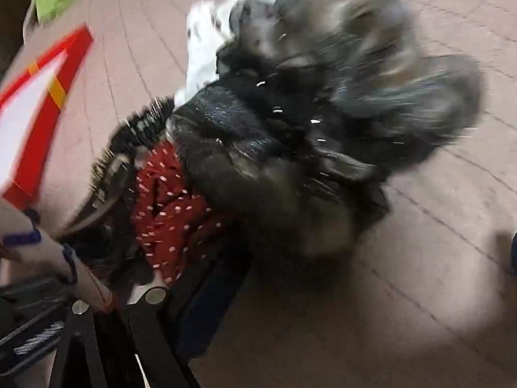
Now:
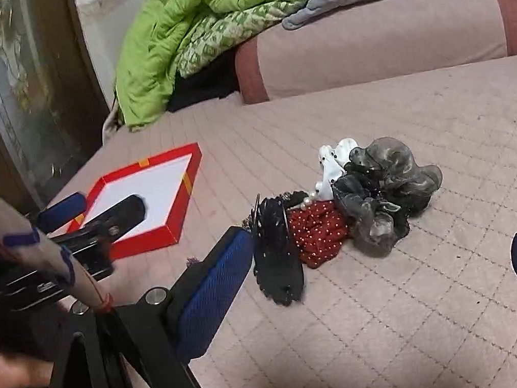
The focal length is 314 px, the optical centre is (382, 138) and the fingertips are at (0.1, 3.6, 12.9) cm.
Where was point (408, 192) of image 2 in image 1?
[394, 131]
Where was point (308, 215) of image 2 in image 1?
[156, 177]
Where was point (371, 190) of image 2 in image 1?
[290, 127]
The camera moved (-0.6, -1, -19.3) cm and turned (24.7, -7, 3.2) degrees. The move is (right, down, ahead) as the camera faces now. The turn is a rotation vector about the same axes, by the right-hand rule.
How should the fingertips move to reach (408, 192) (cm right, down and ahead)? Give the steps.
In image 1: (394, 131)
Lens distortion: small
Without the rotation = (394, 131) rotated by (-24.7, 7, -3.2) degrees = (440, 273)
Parallax in y = 273 - 192 = 81 px
Pixels from centre = 273 - 138 = 135 px
Depth = (focal length · move down - pixels from centre · move ahead) / parallax = (314 · (-1) - 135 · (-19.3)) / 81 = (-314 - (-2605.5)) / 81 = 2291.5 / 81 = 28.3 cm
Right of the camera = (x - centre x) · depth / focal length = (408 - 382) · 28.3 / 314 = 2.3 cm
Down from the camera = (y - centre y) · depth / focal length = (192 - 138) · 28.3 / 314 = 4.9 cm
Offset = (right, down, depth) - fingertips = (2.3, 4.9, 28.3) - (0.1, 3.6, 12.9) = (2.2, 1.3, 15.4) cm
Between the fingers? no
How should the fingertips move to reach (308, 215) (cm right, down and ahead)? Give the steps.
In image 1: (156, 177)
Lens distortion: too large to triangulate
Depth by eye ≈ 29.9 cm
Right of the camera ≈ -7.4 cm
Down from the camera ≈ 7.7 cm
Offset = (right, down, depth) - fingertips = (-7.4, 7.7, 29.9) - (0.1, 3.6, 12.9) = (-7.5, 4.1, 17.0) cm
Between the fingers? no
